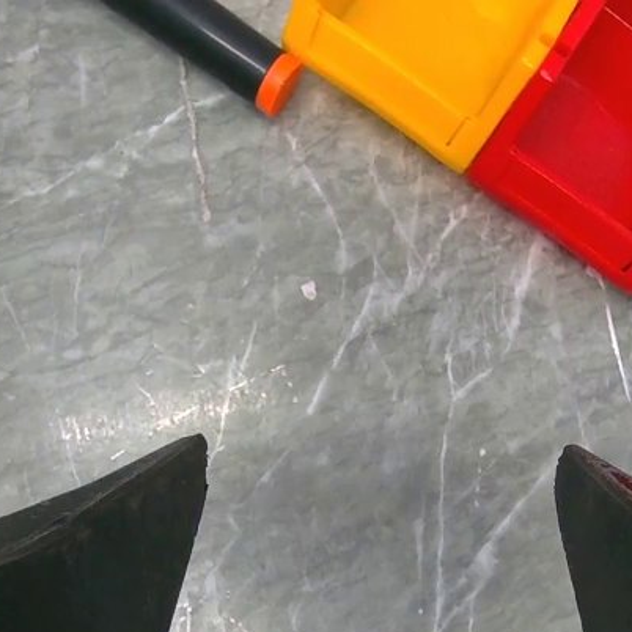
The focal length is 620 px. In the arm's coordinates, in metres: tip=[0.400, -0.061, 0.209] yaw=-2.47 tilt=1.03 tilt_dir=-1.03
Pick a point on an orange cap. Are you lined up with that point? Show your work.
Orange cap: pixel (282, 79)
Where the gripper would land if it went straight down: (317, 458)
Gap right in the image: about -0.027 m
Gap up in the image: about 0.194 m
Image right, in the arm's axes = (cos(yaw), sin(yaw)) = (cos(-2.47), sin(-2.47)) = (-0.783, -0.622)
Image up, in the arm's axes = (-sin(yaw), cos(yaw)) = (0.622, -0.783)
Move = gap right * image right + gap up * image up = -0.027 * (-0.783, -0.622) + 0.194 * (0.622, -0.783) = (0.142, -0.135) m
Target = tip + move = (0.400, -0.061) + (0.142, -0.135) = (0.542, -0.196) m
Length of the move = sqrt(0.142^2 + (-0.135)^2) = 0.196 m
Lined up (within 0.02 m)? 0.196 >= 0.02, so no
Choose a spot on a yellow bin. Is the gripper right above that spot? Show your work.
Yellow bin: pixel (439, 66)
Where the gripper would land if it went straight down: (317, 458)
Gap right in the image: about 0.065 m
Gap up in the image: about 0.234 m
Image right, in the arm's axes = (cos(yaw), sin(yaw)) = (cos(-2.47), sin(-2.47)) = (-0.783, -0.622)
Image up, in the arm's axes = (-sin(yaw), cos(yaw)) = (0.622, -0.783)
Move = gap right * image right + gap up * image up = 0.065 * (-0.783, -0.622) + 0.234 * (0.622, -0.783) = (0.095, -0.224) m
Target = tip + move = (0.400, -0.061) + (0.095, -0.224) = (0.495, -0.285) m
Length of the move = sqrt(0.095^2 + (-0.224)^2) = 0.243 m
Lined up (within 0.02 m)? 0.243 >= 0.02, so no
